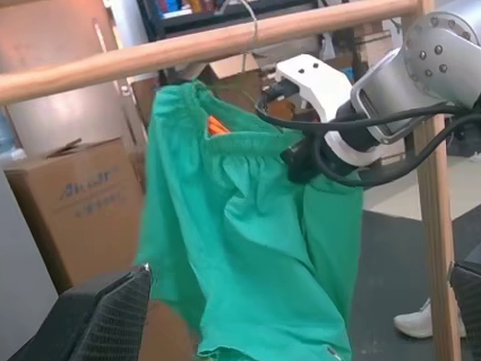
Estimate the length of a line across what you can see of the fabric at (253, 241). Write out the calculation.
Physical span ~ 23.3 cm
Edge pixels: (142, 231), (358, 252)
Span in the image = sqrt((358 - 142)**2 + (252 - 231)**2) = 217 px
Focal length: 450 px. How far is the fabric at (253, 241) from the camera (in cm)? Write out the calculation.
Depth = focal length * physical span / span in the image = 450 * 23.3 / 217 = 48.3 cm
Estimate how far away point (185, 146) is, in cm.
44.1
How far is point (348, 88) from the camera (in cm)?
37.6
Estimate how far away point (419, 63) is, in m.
0.297
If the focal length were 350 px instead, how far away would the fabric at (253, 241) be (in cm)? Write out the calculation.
Depth = focal length * physical span / span in the image = 350 * 23.3 / 217 = 37.6 cm
